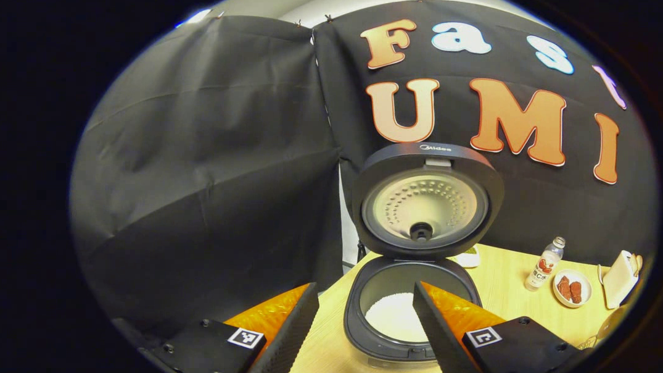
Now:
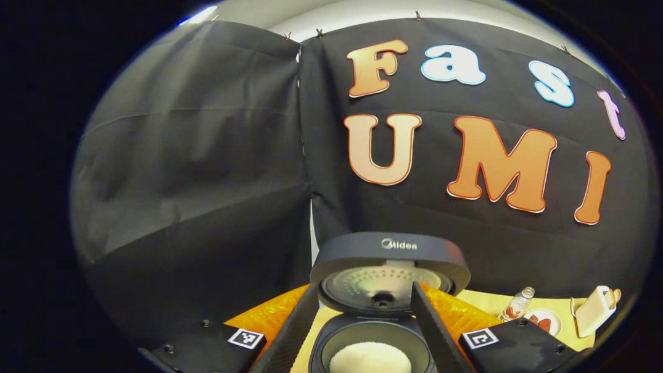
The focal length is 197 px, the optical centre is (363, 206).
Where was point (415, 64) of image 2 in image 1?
[426, 38]
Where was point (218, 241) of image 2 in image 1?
[251, 205]
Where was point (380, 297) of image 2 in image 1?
[418, 227]
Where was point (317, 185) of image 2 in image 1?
[345, 150]
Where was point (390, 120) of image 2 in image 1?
[410, 84]
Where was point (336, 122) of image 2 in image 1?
[358, 92]
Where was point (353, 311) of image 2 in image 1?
[391, 251]
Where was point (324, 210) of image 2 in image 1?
[351, 174]
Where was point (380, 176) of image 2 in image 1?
[405, 135]
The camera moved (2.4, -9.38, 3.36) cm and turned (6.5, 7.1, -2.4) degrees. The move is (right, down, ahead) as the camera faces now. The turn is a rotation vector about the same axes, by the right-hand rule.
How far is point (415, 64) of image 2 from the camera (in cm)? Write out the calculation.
Same point in image 1: (426, 38)
Lens distortion: too large to triangulate
Depth by eye ≈ 53.0 cm
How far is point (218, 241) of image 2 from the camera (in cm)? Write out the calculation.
Same point in image 1: (251, 205)
Lens distortion: too large to triangulate
Depth by eye ≈ 53.3 cm
